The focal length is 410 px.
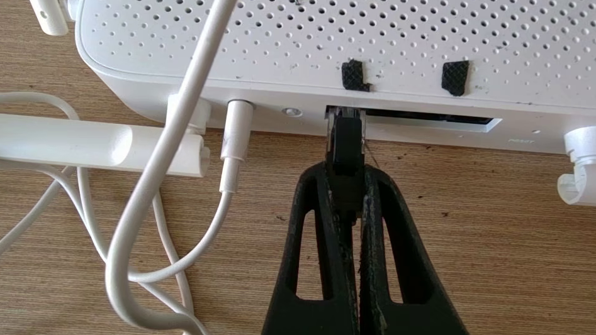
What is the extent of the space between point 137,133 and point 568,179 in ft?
0.451

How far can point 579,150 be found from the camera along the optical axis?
12.5 cm

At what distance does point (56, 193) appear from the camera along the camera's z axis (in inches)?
5.77

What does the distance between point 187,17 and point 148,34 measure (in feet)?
0.041

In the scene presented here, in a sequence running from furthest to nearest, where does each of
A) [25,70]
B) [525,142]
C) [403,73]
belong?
[25,70], [525,142], [403,73]

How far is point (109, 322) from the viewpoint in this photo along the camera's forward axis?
0.134m

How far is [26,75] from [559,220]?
20.7 cm

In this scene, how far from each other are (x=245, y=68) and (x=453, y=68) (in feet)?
0.198

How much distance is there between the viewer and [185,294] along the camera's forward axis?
0.135m

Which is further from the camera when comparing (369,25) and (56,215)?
(56,215)

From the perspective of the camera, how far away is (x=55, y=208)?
145 millimetres

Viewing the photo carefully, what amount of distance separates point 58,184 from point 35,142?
23 mm

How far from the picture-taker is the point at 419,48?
0.400ft

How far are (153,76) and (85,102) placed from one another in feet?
0.169

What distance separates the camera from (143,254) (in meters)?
0.141

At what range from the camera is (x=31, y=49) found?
0.543ft

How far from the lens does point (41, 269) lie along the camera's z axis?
139 millimetres

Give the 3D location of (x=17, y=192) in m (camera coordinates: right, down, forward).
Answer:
(-0.100, 0.009, 0.147)

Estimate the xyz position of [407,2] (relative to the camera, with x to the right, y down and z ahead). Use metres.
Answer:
(0.033, -0.050, 0.125)

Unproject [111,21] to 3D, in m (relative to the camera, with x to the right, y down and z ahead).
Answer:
(-0.055, -0.043, 0.126)

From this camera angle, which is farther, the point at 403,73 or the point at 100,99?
the point at 100,99

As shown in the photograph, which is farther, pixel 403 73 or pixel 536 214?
pixel 536 214

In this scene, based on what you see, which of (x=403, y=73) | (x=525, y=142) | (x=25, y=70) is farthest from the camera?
(x=25, y=70)
